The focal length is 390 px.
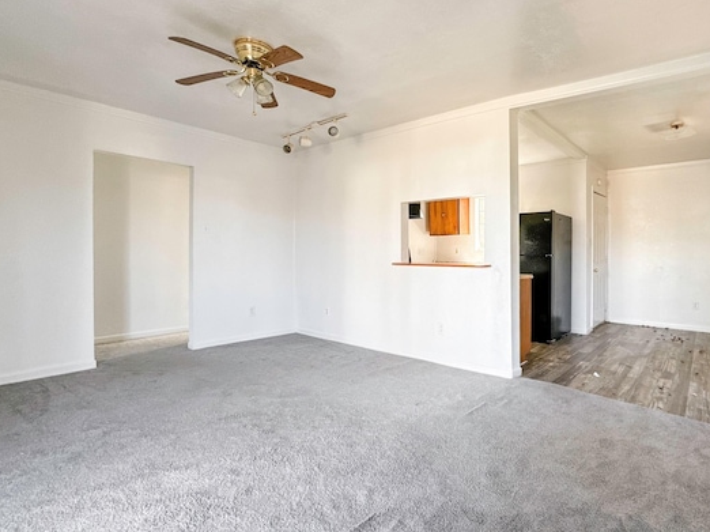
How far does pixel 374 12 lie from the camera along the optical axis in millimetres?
2315

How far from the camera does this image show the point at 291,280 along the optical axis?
593 centimetres

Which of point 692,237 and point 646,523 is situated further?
point 692,237

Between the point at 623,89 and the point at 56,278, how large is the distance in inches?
213

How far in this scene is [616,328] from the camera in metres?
6.00

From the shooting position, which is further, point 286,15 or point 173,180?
point 173,180

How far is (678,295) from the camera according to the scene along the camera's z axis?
5.95 meters

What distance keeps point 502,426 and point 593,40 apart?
8.82ft

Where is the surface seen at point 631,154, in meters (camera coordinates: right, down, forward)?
(3.97, -1.60, 5.35)

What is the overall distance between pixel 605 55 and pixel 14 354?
5.54 meters

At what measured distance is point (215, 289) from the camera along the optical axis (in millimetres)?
5135

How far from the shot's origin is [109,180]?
554 cm

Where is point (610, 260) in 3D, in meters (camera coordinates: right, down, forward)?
(4.46, -0.10, 6.60)

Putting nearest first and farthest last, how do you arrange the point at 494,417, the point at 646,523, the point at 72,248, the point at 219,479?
the point at 646,523
the point at 219,479
the point at 494,417
the point at 72,248

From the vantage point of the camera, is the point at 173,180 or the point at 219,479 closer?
the point at 219,479

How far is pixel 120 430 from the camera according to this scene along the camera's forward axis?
273 centimetres

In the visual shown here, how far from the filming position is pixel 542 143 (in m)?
4.86

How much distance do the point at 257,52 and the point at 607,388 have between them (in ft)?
12.8

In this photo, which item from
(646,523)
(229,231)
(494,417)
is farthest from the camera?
(229,231)

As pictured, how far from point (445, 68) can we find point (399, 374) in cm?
275

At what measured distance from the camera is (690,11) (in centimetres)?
216

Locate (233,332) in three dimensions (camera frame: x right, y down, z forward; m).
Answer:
(-1.59, 0.87, 5.31)

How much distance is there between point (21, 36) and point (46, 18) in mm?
437
